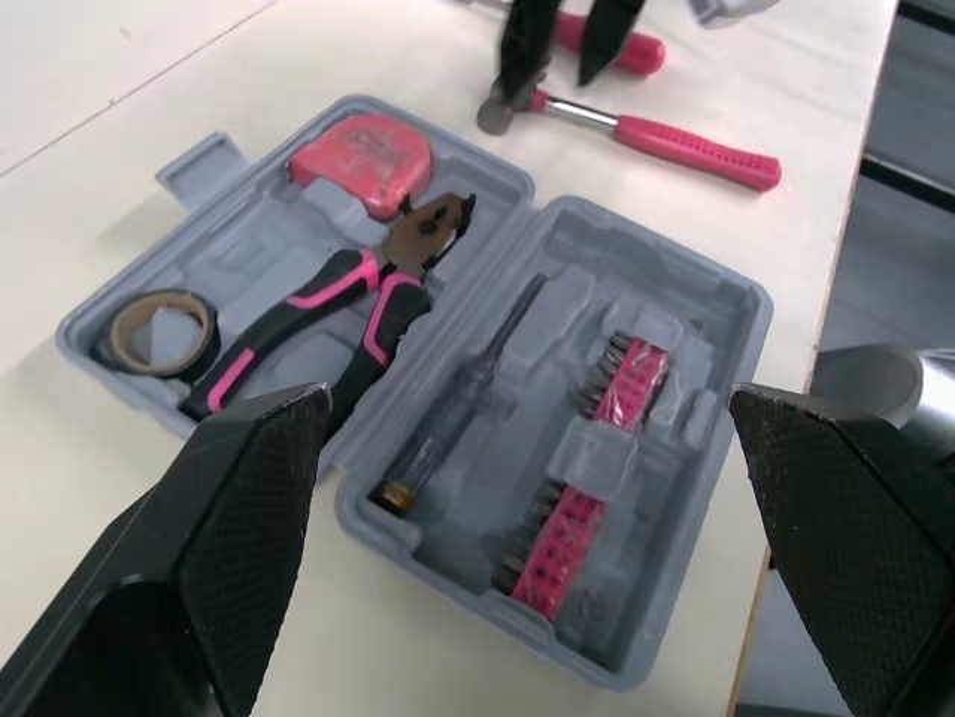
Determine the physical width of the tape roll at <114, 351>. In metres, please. 0.045 m
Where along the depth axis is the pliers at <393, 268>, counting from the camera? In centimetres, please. 26.4 cm
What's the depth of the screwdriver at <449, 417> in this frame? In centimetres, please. 23.2 cm
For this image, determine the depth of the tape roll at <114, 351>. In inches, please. 8.8 in
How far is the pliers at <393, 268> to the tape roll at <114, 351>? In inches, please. 4.6 in
